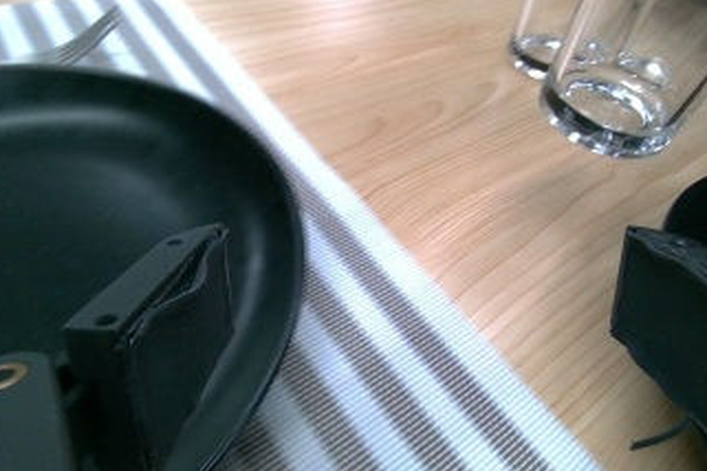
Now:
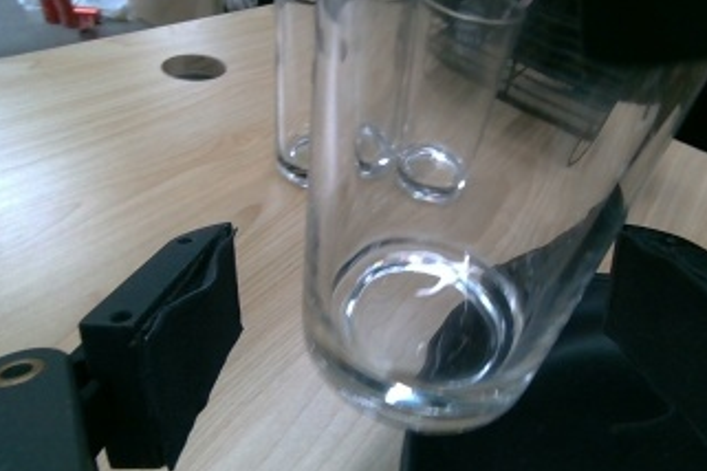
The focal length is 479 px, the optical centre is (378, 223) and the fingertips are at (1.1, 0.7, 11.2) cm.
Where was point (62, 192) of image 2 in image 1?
[342, 47]
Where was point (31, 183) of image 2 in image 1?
[318, 37]
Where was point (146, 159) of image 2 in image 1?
[401, 33]
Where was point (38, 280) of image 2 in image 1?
[337, 102]
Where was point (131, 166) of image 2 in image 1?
[389, 36]
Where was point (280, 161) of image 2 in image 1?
[513, 51]
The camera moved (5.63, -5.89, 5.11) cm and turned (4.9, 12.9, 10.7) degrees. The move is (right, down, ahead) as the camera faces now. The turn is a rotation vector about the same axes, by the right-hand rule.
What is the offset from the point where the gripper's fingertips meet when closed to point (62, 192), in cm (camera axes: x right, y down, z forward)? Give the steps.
Same point in image 1: (342, 47)
Lens distortion: small
Without the rotation = (342, 47) rotated by (-4.9, -12.9, -10.7) degrees = (203, 105)
Shift in x = 203 - 62 = 141 px
Pixels from centre = 203 - 378 = -175 px
Depth = (focal length × move right - pixels from centre × move ahead) / shift = (479 × 5.63 - (-175) × 5.11) / 141 = (2696.77 - (-894.25)) / 141 = 3591.02 / 141 = 25.5 cm
Right of the camera ≈ -17.0 cm
Down from the camera ≈ -1.7 cm
Offset = (right, down, depth) - fingertips = (-17.0, -1.7, 25.5) - (1.1, 0.7, 11.2) = (-18.1, -2.4, 14.3) cm
Between the fingers? no
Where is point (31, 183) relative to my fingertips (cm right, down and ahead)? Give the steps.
Same point in image 1: (318, 37)
Lens distortion: small
Without the rotation = (318, 37) rotated by (-4.9, -12.9, -10.7) degrees = (176, 98)
Shift in x = 176 - 31 = 145 px
Pixels from centre = 176 - 378 = -202 px
Depth = (focal length × move right - pixels from centre × move ahead) / shift = (479 × 5.63 - (-202) × 5.11) / 145 = (2696.77 - (-1032.22)) / 145 = 3728.99 / 145 = 25.7 cm
Right of the camera ≈ -18.8 cm
Down from the camera ≈ -2.1 cm
Offset = (right, down, depth) - fingertips = (-18.8, -2.1, 25.7) - (1.1, 0.7, 11.2) = (-19.9, -2.8, 14.5) cm
Between the fingers? no
